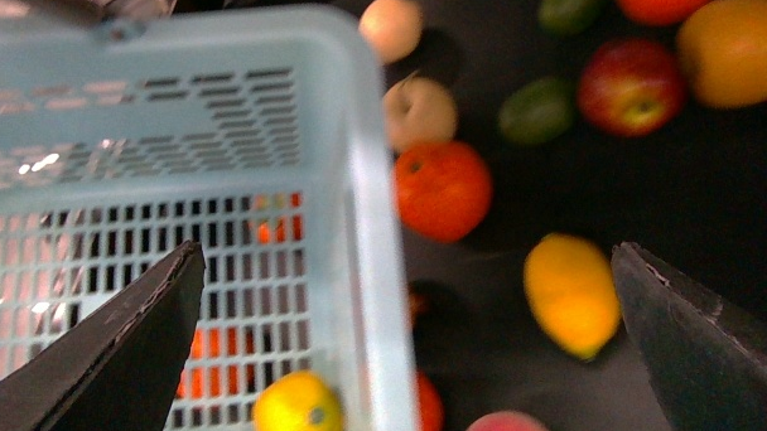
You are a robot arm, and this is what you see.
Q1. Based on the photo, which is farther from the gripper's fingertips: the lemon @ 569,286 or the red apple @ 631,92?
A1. The red apple

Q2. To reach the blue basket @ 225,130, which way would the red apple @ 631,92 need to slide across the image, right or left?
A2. Left

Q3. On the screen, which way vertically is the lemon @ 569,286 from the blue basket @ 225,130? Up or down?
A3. Down

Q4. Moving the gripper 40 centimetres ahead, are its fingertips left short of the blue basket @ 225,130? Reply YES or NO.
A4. NO

